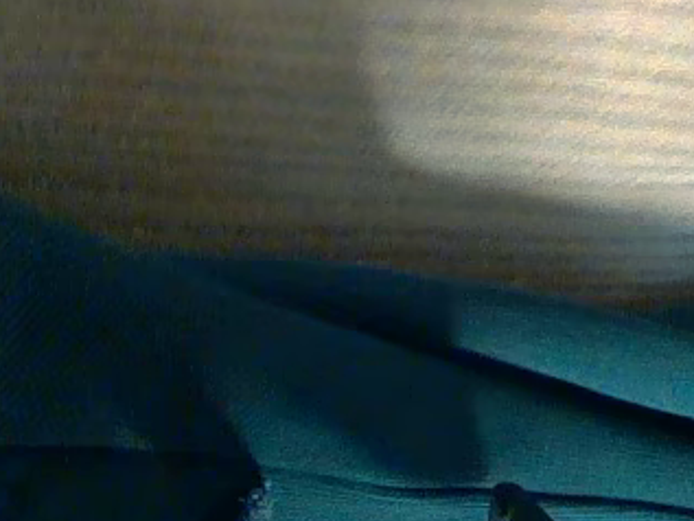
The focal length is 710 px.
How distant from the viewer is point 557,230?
12.8cm

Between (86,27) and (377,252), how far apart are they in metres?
0.055

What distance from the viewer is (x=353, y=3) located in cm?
10.6

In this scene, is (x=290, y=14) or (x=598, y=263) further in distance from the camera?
(x=598, y=263)

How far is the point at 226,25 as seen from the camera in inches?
3.99

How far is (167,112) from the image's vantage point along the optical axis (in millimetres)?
103

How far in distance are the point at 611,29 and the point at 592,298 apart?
0.049 meters

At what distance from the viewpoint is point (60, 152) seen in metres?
0.100

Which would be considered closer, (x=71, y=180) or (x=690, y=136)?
(x=71, y=180)

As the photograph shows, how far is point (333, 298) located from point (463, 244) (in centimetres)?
3.4

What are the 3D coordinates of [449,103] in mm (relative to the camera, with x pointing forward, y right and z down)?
(115, 17, -25)

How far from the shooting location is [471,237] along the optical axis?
0.405 ft

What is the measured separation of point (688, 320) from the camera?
0.141m

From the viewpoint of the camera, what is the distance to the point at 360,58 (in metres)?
0.108

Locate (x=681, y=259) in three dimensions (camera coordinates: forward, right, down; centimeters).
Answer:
(13.9, 6.6, 0.0)

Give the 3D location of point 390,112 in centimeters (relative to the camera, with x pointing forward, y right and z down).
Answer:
(11.2, 0.7, -2.3)

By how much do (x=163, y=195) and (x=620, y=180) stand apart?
8.1 centimetres

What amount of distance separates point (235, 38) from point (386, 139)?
2.8cm

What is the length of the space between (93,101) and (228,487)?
5.6cm

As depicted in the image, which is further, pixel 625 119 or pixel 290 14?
pixel 625 119

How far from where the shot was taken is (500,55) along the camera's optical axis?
4.52 inches
